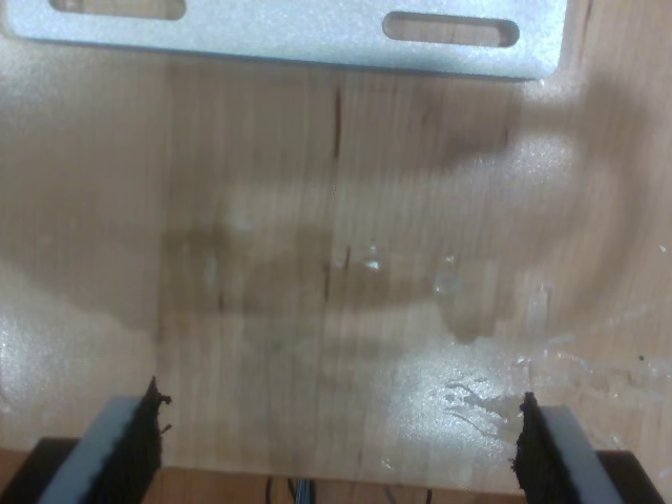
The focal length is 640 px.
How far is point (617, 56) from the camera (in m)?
0.153
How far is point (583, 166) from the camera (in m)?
0.159
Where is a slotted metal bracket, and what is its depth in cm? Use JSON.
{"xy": [332, 32], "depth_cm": 14.8}
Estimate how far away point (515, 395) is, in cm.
17.2
